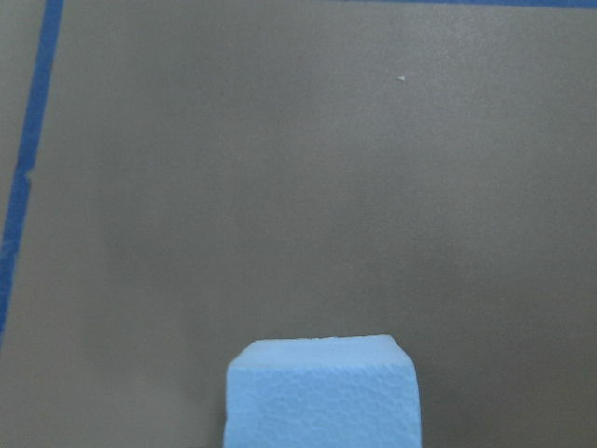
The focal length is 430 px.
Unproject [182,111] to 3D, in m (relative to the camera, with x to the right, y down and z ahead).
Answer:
(-0.058, -0.055, 0.214)

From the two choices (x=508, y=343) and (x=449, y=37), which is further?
(x=449, y=37)

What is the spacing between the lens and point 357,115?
0.681 feet

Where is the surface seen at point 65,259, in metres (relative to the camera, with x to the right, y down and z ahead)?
(-0.113, 0.018, 0.208)

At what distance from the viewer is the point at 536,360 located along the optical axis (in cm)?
18.8

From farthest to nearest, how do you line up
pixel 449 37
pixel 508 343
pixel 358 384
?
pixel 449 37, pixel 508 343, pixel 358 384

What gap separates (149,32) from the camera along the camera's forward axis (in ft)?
0.725

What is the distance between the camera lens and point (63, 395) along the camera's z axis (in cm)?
20.0

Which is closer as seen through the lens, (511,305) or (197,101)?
(511,305)

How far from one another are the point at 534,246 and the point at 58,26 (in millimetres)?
261

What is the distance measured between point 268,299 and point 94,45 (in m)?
0.158

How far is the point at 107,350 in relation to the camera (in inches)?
7.91

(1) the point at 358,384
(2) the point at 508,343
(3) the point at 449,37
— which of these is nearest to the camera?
(1) the point at 358,384

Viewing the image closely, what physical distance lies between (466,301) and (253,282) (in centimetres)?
9.7

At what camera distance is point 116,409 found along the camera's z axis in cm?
19.7

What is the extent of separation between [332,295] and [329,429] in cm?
7.4

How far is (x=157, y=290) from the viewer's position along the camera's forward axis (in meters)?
0.203

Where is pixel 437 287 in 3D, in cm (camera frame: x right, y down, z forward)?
(6.2, 3.0, 19.4)

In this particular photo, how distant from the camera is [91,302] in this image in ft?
0.670

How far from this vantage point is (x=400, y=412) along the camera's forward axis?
12.9 cm

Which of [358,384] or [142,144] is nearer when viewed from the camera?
[358,384]

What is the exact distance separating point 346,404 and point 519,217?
0.402ft

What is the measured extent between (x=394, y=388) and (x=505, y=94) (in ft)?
0.492
